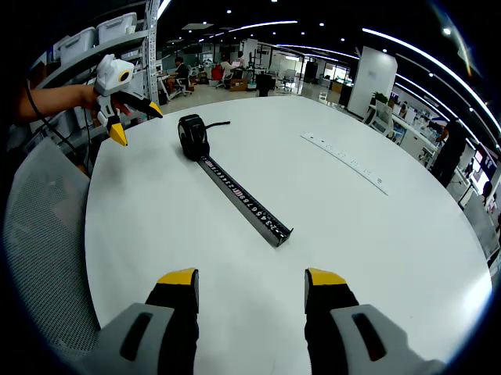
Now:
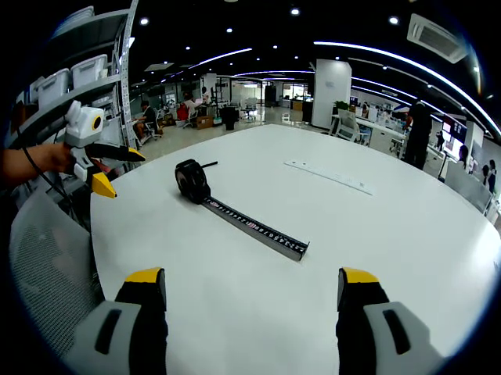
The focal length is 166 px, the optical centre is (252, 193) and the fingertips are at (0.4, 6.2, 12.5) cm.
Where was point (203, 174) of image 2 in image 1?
[204, 131]
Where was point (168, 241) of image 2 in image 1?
[153, 193]
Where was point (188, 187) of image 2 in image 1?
[186, 141]
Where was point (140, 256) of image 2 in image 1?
[126, 205]
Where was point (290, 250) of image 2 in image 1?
[269, 231]
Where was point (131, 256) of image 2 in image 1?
[119, 204]
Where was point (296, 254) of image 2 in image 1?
[274, 238]
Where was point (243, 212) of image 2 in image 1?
[236, 177]
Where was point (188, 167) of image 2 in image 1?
[189, 121]
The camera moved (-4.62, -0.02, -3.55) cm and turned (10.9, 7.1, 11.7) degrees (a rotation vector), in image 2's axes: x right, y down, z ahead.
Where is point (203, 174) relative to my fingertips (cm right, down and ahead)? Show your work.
Same point in image 1: (204, 131)
Lens distortion: too large to triangulate
Depth ~ 34.1 cm
Right of the camera ~ -10.4 cm
Down from the camera ~ -4.0 cm
Offset = (right, down, depth) - fingertips = (-10.4, -4.0, 34.1) - (0.4, 6.2, 12.5) = (-10.8, -10.2, 21.6) cm
Between the fingers? no
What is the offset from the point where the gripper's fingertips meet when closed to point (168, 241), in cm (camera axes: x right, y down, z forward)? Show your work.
Same point in image 1: (153, 193)
Lens distortion: too large to triangulate
Depth ~ 25.8 cm
Right of the camera ~ -14.9 cm
Down from the camera ~ 8.5 cm
Offset = (right, down, depth) - fingertips = (-14.9, 8.5, 25.8) - (0.4, 6.2, 12.5) = (-15.3, 2.3, 13.3) cm
Between the fingers? no
